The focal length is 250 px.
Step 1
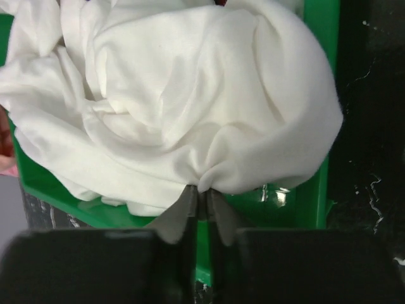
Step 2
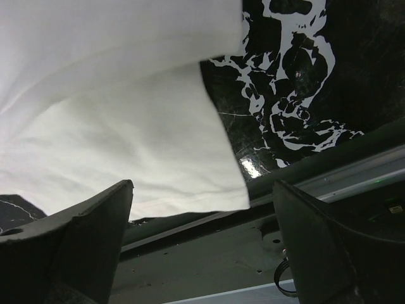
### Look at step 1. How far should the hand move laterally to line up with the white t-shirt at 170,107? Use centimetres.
Left 1.8 cm

